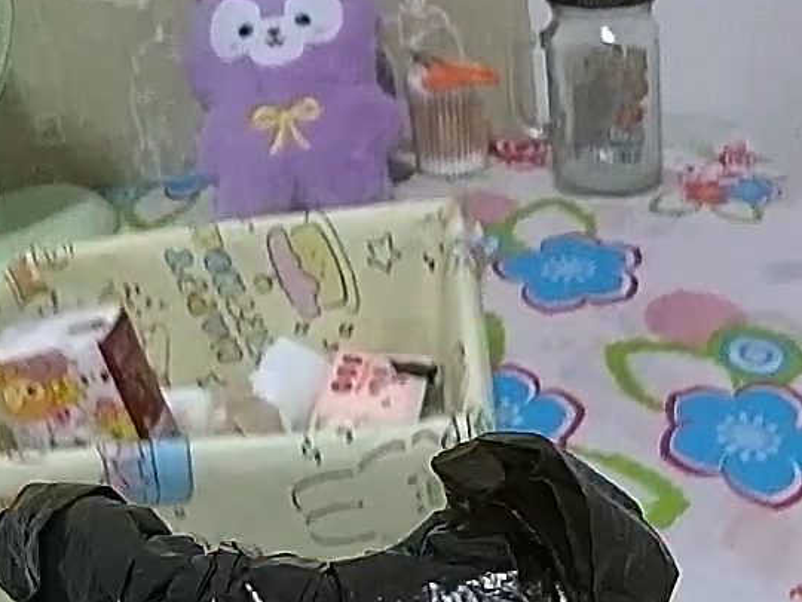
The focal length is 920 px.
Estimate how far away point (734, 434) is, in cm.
37.1
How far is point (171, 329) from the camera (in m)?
0.400
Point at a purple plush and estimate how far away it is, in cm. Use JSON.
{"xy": [294, 89], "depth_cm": 58.0}
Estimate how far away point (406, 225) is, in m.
0.371
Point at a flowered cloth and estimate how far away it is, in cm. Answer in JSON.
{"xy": [796, 556], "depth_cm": 30.9}
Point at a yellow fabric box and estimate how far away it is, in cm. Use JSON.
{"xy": [351, 488], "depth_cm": 25.5}
